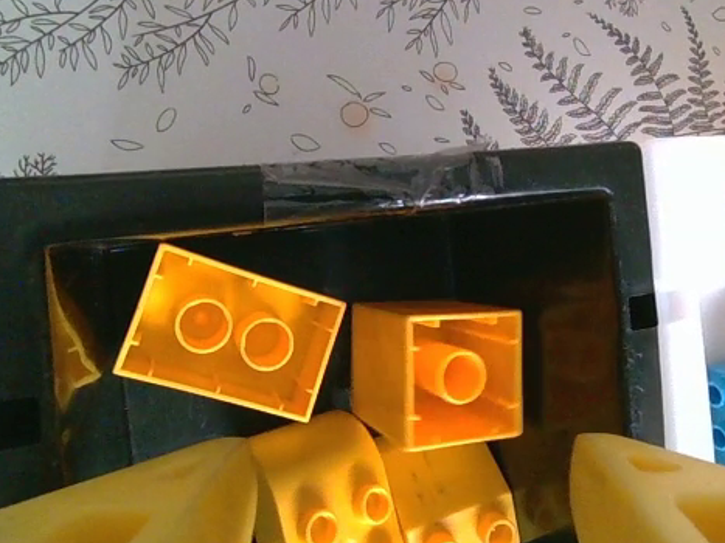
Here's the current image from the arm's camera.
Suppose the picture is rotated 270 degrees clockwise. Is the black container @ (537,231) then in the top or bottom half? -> top
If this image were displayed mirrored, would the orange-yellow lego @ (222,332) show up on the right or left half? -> right
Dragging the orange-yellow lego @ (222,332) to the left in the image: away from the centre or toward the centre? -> away from the centre
